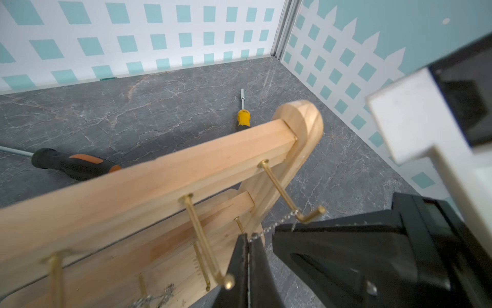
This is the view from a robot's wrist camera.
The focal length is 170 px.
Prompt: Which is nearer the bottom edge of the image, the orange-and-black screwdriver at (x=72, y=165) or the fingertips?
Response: The fingertips.

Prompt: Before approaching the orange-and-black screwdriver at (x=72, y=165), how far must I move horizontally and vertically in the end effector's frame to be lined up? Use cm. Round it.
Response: Left: 21 centimetres, down: 2 centimetres.

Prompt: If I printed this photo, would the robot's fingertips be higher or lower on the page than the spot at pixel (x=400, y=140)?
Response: Lower.

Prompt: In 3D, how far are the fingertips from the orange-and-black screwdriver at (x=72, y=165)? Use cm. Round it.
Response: Approximately 24 centimetres.

